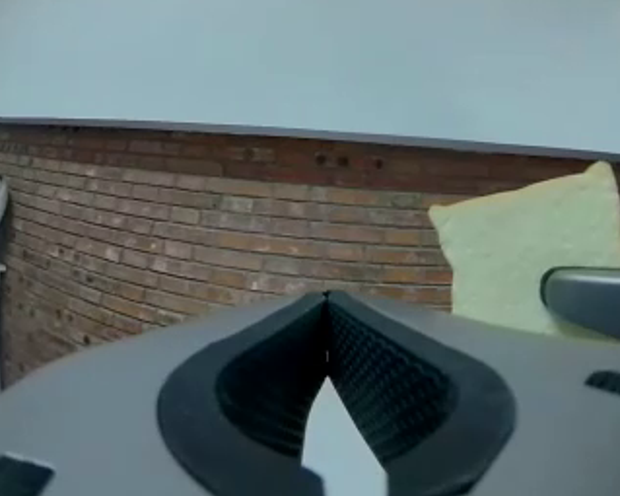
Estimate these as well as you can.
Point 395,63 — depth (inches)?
28.9 inches
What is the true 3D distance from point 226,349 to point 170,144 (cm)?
108.2 centimeters
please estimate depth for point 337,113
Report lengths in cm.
76.2 centimeters
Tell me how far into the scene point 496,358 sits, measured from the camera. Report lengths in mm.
70 millimeters
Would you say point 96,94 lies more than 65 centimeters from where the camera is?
yes
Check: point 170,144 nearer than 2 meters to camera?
yes
